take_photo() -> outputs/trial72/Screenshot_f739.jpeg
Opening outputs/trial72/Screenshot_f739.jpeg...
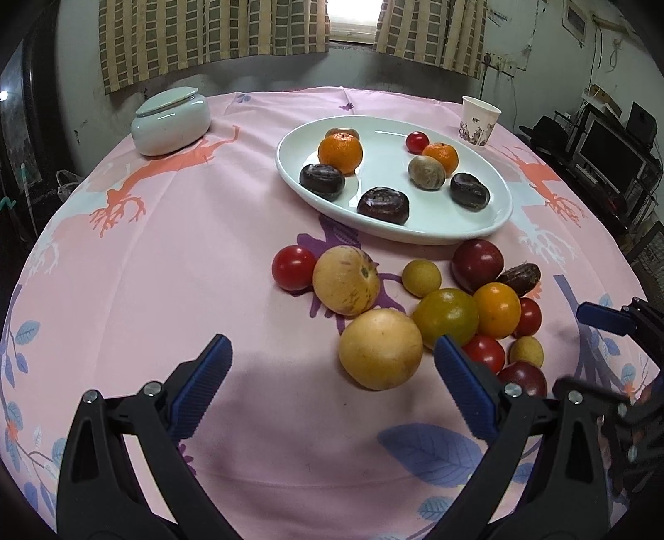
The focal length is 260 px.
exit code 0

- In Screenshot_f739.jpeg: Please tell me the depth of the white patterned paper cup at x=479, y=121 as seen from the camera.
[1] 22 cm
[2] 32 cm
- 2
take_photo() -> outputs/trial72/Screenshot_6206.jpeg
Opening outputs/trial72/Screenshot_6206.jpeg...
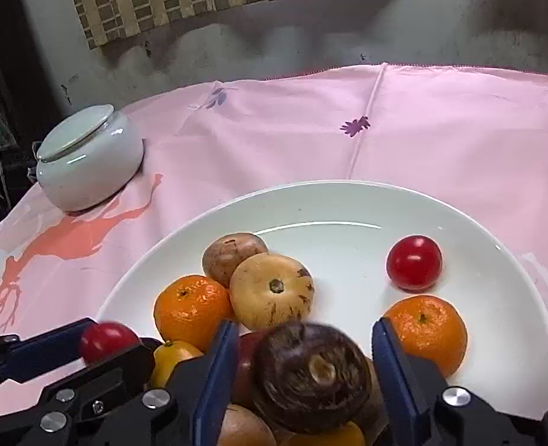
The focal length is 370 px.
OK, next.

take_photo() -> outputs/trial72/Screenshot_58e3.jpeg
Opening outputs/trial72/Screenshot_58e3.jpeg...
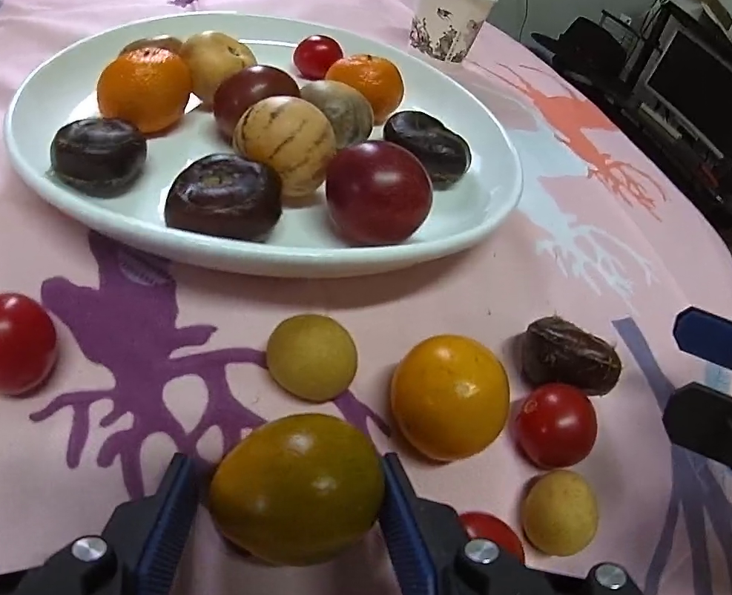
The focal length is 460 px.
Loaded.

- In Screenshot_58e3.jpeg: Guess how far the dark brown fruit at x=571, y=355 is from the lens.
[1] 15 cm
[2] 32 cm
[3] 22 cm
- 1
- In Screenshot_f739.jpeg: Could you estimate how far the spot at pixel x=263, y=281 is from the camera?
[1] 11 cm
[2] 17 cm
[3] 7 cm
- 2
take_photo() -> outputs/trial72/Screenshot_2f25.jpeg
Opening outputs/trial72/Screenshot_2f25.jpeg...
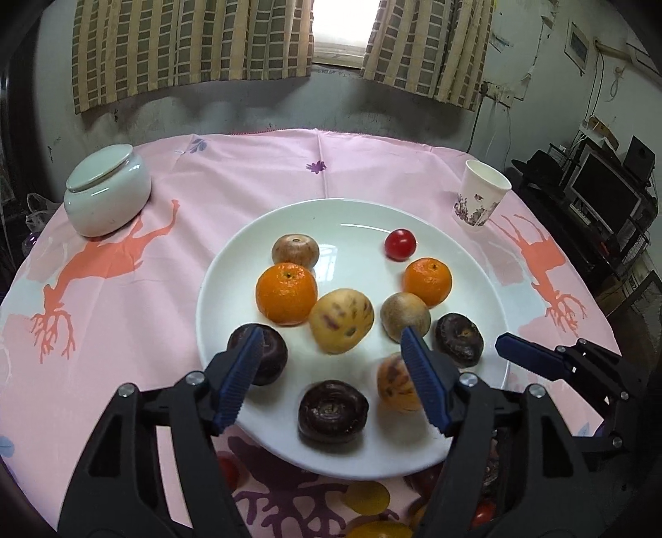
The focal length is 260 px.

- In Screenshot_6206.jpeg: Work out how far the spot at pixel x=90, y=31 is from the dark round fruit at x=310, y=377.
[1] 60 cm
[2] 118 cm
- 2
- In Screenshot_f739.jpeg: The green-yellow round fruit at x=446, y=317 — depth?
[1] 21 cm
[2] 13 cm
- 2
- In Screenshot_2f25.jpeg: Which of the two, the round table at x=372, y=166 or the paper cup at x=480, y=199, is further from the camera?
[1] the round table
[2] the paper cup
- 1
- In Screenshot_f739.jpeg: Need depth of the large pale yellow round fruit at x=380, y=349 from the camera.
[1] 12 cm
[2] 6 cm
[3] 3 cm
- 1
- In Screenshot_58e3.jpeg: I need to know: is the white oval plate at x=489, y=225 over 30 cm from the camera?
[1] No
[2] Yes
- 1
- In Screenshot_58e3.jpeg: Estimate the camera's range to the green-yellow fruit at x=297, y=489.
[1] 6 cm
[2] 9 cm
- 2
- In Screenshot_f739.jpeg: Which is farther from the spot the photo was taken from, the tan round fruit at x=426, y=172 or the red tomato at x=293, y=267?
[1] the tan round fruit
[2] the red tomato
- 1
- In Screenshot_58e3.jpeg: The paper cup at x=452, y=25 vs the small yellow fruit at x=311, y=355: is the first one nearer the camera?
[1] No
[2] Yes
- 1
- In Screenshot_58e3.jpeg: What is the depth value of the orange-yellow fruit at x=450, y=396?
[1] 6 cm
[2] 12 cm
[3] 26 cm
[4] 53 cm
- 2
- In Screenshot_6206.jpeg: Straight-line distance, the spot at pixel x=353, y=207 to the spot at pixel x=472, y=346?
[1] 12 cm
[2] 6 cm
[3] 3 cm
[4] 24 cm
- 1
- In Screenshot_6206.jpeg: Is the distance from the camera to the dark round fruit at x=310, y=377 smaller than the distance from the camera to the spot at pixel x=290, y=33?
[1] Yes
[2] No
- 1
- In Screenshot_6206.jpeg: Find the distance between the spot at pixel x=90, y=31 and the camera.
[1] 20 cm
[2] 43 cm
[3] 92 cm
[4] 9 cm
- 3
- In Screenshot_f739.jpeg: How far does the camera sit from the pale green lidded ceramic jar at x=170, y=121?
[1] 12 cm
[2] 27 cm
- 2
